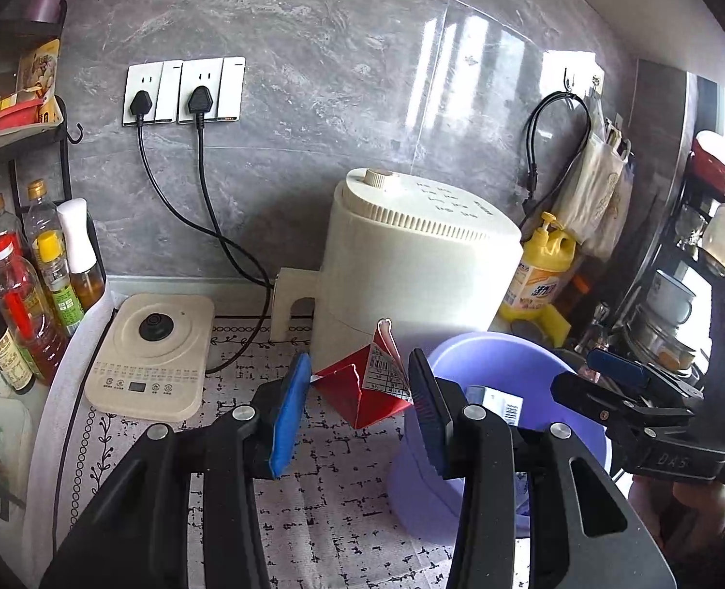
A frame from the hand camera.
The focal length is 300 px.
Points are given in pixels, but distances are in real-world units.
est. distance pixel (250, 438) to pixel (391, 167) ... 418 mm
pixel (454, 251)/pixel (391, 167) farther from lens ... pixel (391, 167)
3D distance between pixel (454, 251) and pixel (156, 359) ... 373 mm
